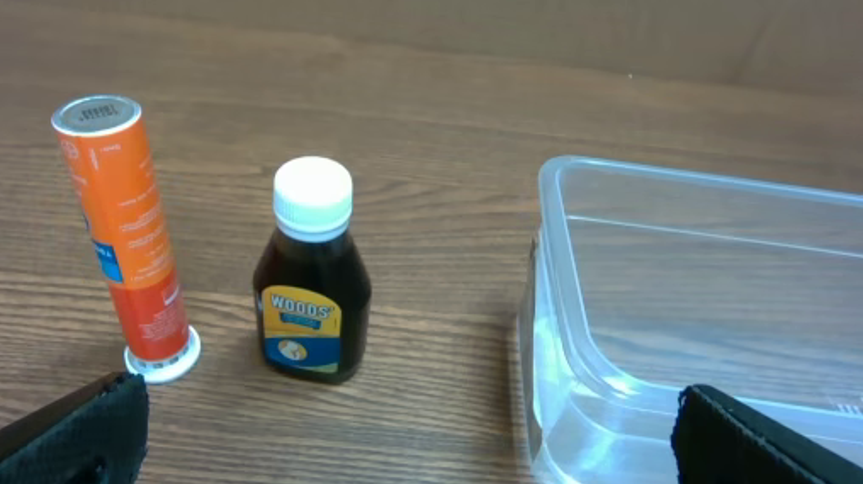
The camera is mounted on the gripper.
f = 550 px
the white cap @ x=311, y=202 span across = 1.1 inches
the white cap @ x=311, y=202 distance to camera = 7.9 inches
